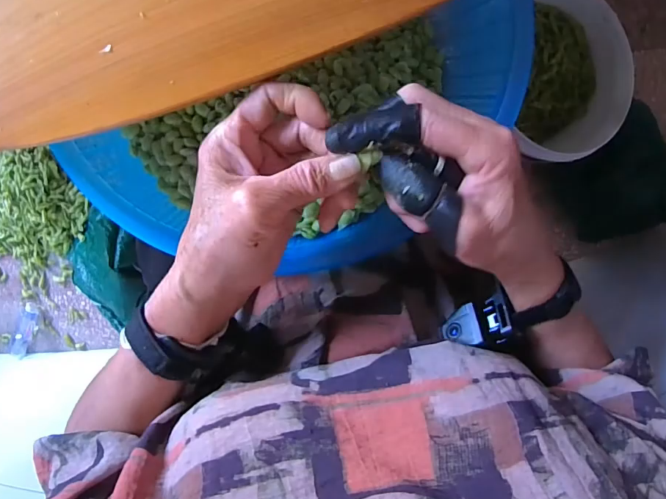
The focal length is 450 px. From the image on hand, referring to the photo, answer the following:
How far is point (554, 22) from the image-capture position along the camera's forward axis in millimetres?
681

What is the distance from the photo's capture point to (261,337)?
31.4cm

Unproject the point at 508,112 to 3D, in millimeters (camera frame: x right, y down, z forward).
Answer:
(130, -93, 299)

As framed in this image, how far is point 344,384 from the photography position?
0.270 meters

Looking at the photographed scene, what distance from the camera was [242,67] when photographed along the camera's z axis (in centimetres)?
23.1

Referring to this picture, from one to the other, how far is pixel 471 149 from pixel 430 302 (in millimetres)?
158

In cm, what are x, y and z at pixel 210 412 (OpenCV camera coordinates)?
(-7.2, 10.4, 26.2)

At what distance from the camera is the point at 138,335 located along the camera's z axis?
0.266 meters

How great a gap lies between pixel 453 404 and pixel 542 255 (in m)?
0.100

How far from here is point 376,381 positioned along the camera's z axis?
26.8 centimetres

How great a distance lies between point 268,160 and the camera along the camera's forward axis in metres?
0.258

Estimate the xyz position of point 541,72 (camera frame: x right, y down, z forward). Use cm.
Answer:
(40.7, -31.2, 73.7)

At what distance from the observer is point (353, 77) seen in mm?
374

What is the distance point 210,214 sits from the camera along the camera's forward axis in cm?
23.0
